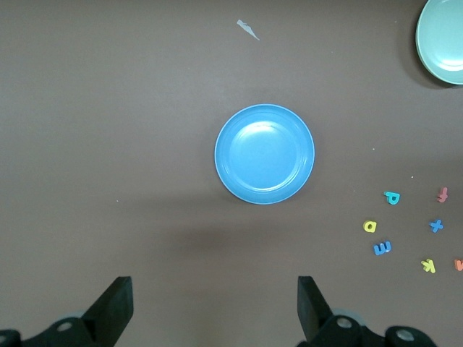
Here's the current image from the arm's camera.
Q: width check, the blue plate located at (264, 146) vs 34cm: is it wider
A. Yes B. No
A: B. No
Q: Guess how far the blue plate located at (264, 146) is from the lens.
A. 114.0cm B. 56.4cm
A: B. 56.4cm
